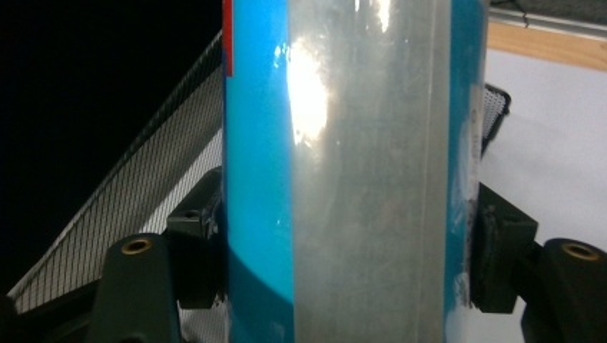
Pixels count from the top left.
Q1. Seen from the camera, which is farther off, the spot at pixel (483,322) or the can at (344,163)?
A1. the spot at pixel (483,322)

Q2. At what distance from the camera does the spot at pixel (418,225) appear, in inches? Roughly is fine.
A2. 2 inches

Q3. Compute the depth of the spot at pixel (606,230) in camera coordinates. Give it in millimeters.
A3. 224 millimeters

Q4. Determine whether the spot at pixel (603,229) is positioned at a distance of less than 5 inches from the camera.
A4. no

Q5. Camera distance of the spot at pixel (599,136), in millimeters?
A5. 251 millimeters

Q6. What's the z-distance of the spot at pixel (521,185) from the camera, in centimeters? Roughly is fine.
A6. 25 centimeters

